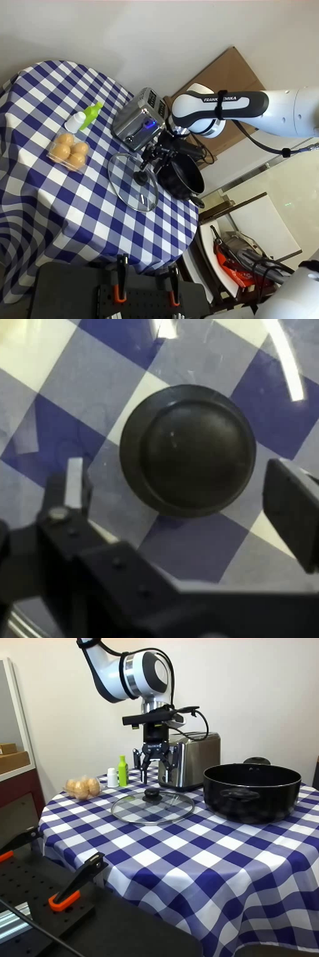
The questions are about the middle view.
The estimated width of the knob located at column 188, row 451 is 6 cm.
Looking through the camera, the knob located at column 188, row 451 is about 18 cm away.
